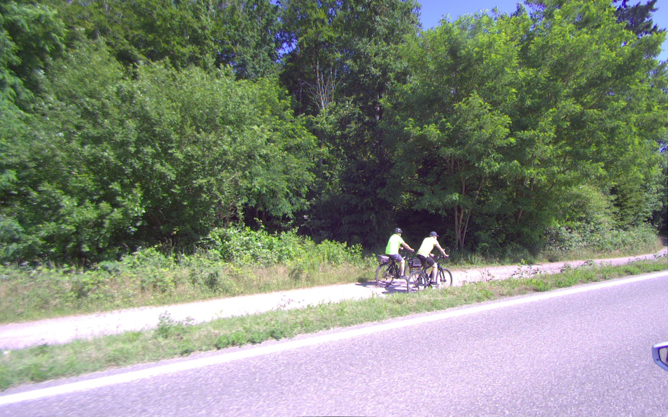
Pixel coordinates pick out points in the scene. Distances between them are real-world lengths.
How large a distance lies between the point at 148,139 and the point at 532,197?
17414 millimetres

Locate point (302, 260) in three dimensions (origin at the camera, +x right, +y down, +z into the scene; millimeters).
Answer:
(-1251, 1711, 12437)

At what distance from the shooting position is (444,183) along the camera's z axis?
51.5ft

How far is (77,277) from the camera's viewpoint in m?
7.55

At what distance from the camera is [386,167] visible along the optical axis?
1838 centimetres

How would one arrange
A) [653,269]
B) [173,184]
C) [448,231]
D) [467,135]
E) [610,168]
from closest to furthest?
1. [653,269]
2. [173,184]
3. [467,135]
4. [610,168]
5. [448,231]

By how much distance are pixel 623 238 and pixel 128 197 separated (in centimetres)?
2861

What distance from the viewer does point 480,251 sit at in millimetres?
17303

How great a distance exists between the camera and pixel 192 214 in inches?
443

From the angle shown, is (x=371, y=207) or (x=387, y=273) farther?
(x=371, y=207)

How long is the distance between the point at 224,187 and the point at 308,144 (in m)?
10.2

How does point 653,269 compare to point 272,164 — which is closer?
point 653,269

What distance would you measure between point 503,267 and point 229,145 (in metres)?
11.6

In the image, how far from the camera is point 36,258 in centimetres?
915

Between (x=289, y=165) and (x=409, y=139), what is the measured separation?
292 inches

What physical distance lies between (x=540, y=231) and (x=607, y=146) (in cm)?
596

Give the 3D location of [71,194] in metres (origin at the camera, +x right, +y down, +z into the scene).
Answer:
(-7.44, -0.44, 9.60)

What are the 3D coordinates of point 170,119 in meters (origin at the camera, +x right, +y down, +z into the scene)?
(-4.73, -2.53, 9.78)

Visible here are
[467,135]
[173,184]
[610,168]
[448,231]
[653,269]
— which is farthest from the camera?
[448,231]

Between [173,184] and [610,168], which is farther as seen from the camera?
[610,168]

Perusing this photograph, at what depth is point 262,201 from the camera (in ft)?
69.1

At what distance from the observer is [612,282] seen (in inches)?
296

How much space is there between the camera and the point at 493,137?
497 inches
